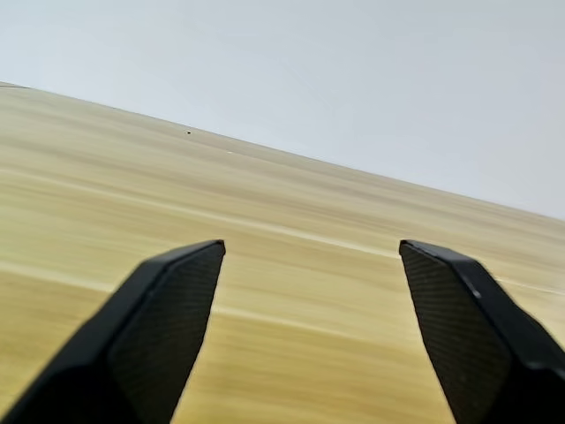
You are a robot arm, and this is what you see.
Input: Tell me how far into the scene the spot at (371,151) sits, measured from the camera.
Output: ~47.1 centimeters
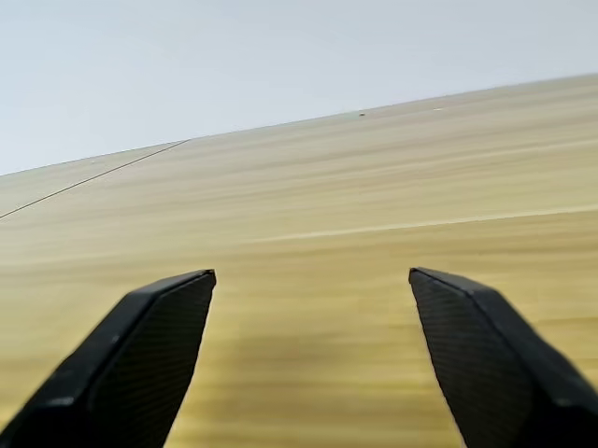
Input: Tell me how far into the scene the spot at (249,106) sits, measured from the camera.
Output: ~54.3 centimeters
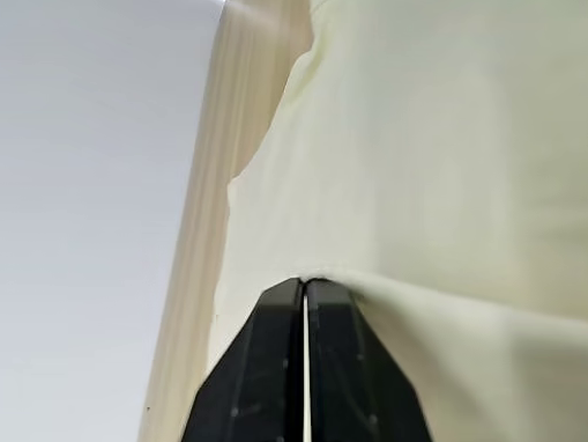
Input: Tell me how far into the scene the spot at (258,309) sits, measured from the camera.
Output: ~7.4 centimeters
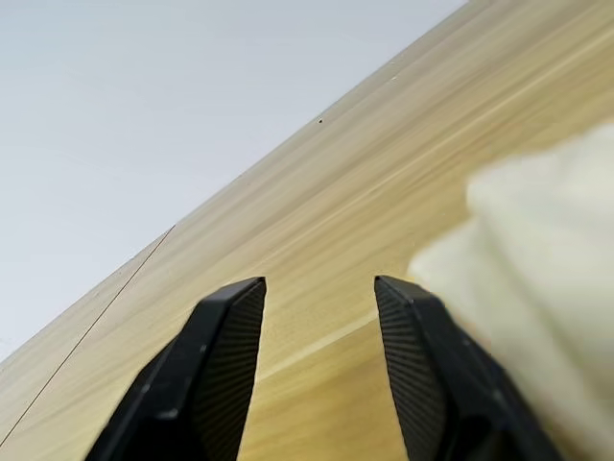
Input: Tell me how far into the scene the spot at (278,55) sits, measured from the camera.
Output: ~44.5 centimeters
